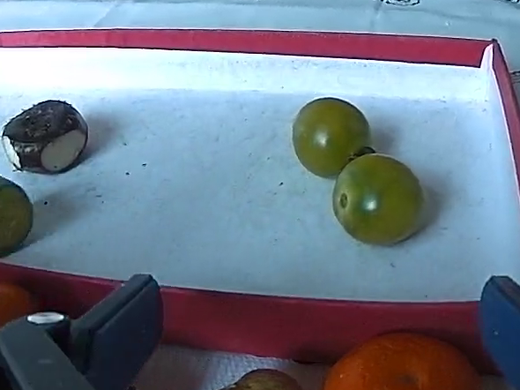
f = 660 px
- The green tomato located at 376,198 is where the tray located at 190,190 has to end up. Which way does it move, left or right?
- right
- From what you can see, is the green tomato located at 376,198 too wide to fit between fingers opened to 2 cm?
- yes
